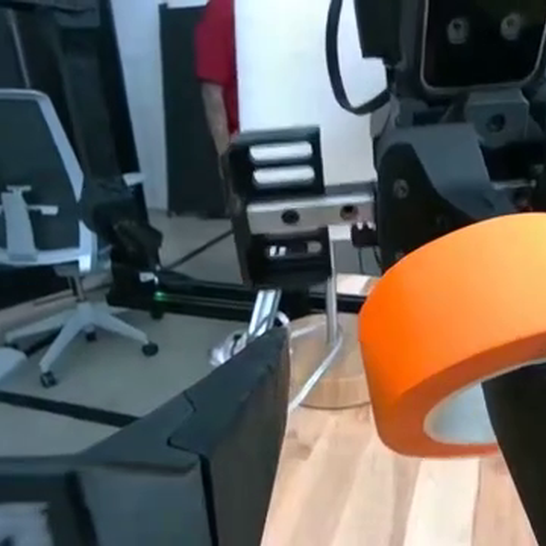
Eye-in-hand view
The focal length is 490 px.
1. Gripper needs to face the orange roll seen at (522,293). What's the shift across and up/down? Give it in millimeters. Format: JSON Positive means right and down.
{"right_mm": 18, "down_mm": -24}
